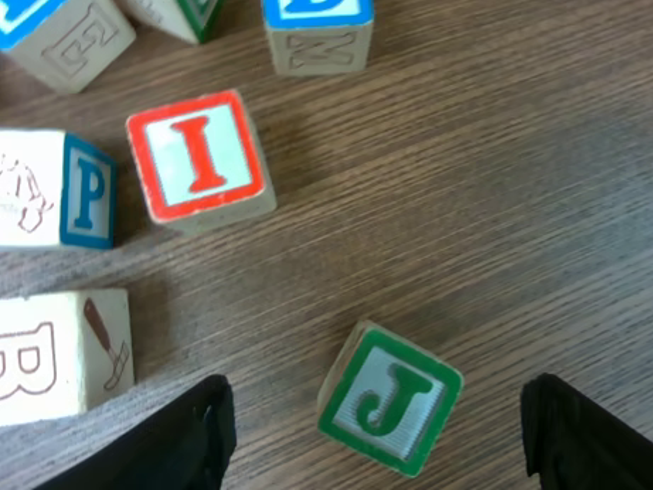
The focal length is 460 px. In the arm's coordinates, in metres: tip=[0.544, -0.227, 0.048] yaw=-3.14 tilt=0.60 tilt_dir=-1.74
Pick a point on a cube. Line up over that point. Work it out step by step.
Cube: at (40, 346)
Spot straight below the gripper: (371, 378)
Error right in the picture ≈ -0.083 m
Error up in the picture ≈ 0.008 m
Picture right, in the arm's axes = (cos(yaw), sin(yaw)) = (cos(-3.14), sin(-3.14)) = (-1.000, -0.002)
Picture up, in the arm's axes = (-sin(yaw), cos(yaw)) = (0.002, -1.000)
Move = error right * picture right + error up * picture up = -0.083 * (-1.000, -0.002) + 0.008 * (0.002, -1.000) = (0.083, -0.008) m
New position = tip + move = (0.544, -0.227) + (0.083, -0.008) = (0.627, -0.235) m
Distance to move = sqrt(0.083^2 + (-0.008)^2) = 0.083 m
Lined up before the move (within 0.02 m)? 0.083 >= 0.02, so no
